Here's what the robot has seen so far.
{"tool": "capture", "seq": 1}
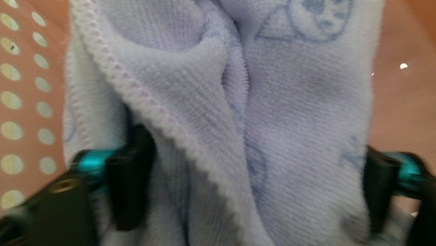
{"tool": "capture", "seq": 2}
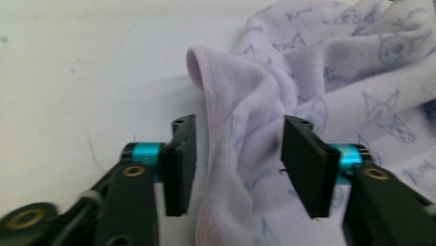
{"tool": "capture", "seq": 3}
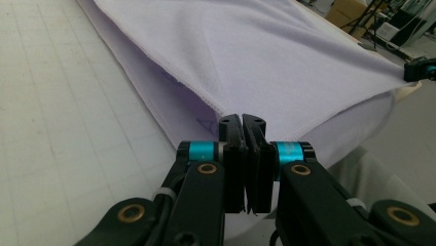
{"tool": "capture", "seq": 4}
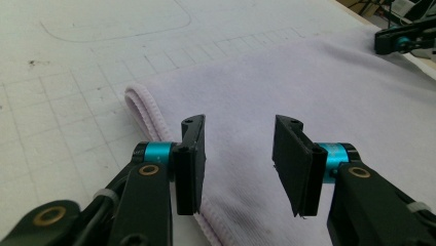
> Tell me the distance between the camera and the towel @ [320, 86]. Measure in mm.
220 millimetres
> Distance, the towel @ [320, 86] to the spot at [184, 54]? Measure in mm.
137 millimetres
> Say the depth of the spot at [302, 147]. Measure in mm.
78 millimetres
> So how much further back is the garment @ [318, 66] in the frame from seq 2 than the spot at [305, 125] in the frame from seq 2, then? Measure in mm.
77 millimetres
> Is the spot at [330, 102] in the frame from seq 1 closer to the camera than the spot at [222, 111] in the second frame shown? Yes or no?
Yes
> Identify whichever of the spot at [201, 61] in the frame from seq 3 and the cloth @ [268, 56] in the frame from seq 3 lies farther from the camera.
The cloth @ [268, 56] in the frame from seq 3
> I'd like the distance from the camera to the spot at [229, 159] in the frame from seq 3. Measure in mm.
79 millimetres
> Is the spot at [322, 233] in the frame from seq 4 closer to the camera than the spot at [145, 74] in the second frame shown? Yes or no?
Yes
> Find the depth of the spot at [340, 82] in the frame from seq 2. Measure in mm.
173 millimetres
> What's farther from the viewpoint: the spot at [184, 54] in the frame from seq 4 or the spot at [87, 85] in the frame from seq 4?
The spot at [184, 54] in the frame from seq 4
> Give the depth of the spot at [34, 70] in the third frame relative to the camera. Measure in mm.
164 millimetres
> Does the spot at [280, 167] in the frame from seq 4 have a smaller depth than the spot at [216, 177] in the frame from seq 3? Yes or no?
No
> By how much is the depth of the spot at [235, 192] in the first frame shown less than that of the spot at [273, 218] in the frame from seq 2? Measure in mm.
21 millimetres
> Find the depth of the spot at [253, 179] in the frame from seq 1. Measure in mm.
76 millimetres
